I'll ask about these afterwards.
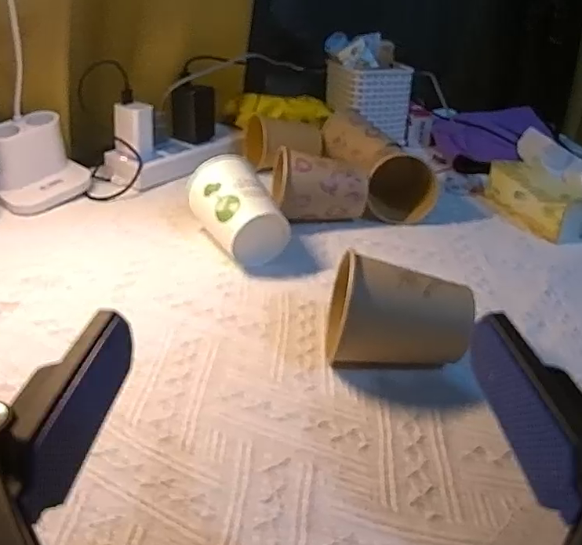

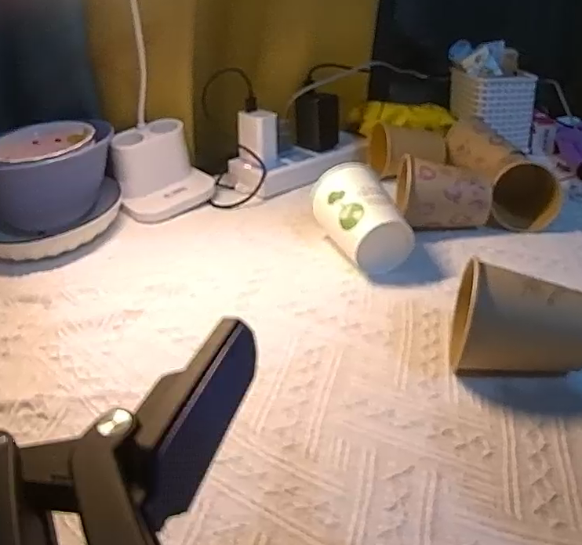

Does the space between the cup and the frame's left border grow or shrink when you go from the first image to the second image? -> grow
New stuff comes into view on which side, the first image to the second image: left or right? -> left
